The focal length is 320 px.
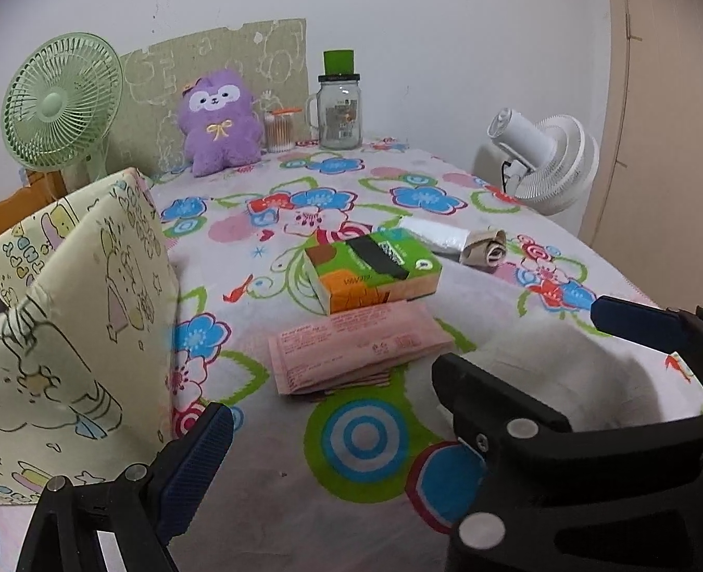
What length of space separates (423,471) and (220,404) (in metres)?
0.08

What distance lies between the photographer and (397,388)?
144 millimetres

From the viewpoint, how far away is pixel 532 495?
4.1 cm

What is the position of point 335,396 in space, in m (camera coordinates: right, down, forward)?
(-0.007, 0.051, 0.142)

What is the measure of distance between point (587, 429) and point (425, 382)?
0.263ft

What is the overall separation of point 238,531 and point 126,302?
0.330ft

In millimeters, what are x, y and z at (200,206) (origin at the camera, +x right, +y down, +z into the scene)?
(-182, -99, 351)

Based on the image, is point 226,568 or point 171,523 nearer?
point 171,523

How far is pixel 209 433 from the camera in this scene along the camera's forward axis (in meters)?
0.09

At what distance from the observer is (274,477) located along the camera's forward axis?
0.11 meters

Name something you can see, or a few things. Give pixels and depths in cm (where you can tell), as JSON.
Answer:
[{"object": "pink pack", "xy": [360, 350], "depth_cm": 15.2}, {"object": "glass mug jar", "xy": [339, 110]}, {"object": "green fan", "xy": [58, 105]}, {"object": "green-and-orange tissue pack", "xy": [376, 271], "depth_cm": 18.2}, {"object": "cloth", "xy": [553, 376], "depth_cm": 11.5}, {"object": "yellow fabric bin", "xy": [53, 329]}]

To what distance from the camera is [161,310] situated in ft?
0.50

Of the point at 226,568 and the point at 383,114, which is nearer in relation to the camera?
the point at 226,568

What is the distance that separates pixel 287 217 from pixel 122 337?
0.730 feet

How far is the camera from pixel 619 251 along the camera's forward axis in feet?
2.85

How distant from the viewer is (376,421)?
0.429 feet

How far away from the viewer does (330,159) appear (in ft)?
1.58
